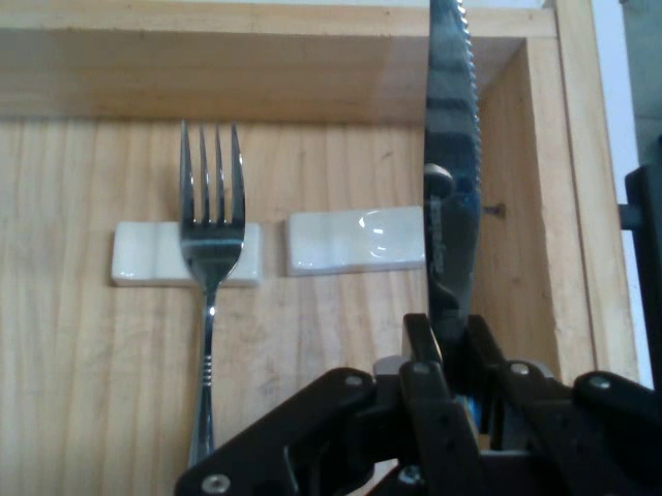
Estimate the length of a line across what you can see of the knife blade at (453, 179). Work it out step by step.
Physical size ≈ 1.5 cm
Edges: (424, 179), (479, 179)
Size in the image = 479 - 424 = 55 px
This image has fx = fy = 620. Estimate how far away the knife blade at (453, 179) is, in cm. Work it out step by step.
Depth = focal length * physical size / size in the image = 620 * 1.5 / 55 = 16.9 cm
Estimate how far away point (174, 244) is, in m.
0.319
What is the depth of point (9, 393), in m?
0.313
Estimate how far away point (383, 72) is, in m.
0.307
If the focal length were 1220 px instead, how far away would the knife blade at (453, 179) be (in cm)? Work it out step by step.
Depth = focal length * physical size / size in the image = 1220 * 1.5 / 55 = 33.3 cm
